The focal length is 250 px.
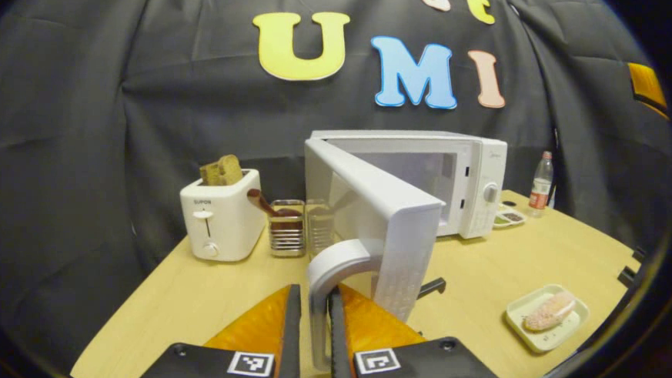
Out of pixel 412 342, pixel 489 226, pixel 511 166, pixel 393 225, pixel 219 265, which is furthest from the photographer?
pixel 511 166

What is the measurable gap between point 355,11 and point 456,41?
18.94 inches

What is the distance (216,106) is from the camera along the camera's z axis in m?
0.691

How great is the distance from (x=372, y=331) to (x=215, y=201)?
41.2cm

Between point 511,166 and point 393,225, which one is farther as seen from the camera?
point 511,166

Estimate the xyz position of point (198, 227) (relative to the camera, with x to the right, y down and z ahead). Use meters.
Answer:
(-0.273, 0.092, 0.432)

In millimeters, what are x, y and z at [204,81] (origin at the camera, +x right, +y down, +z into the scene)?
(-428, -405, 655)

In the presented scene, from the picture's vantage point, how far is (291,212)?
0.509m

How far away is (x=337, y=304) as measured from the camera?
0.115 metres

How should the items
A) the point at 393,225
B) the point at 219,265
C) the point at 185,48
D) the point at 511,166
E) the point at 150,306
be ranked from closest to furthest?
the point at 393,225 < the point at 150,306 < the point at 219,265 < the point at 185,48 < the point at 511,166

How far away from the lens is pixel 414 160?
613 millimetres

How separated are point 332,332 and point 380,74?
904 millimetres

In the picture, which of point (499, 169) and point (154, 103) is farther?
point (154, 103)

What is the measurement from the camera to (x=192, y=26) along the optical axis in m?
0.589

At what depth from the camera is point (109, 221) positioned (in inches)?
20.59

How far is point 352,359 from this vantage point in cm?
7.2

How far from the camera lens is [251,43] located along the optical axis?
2.185 ft

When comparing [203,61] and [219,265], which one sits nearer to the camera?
[219,265]

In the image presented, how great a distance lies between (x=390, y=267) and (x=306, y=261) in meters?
0.405

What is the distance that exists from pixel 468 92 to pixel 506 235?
692 mm

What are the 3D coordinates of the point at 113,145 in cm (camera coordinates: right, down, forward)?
(-71.3, -15.3, 54.1)

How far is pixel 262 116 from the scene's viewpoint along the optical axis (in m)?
0.740

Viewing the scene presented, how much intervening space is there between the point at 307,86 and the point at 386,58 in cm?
33.2
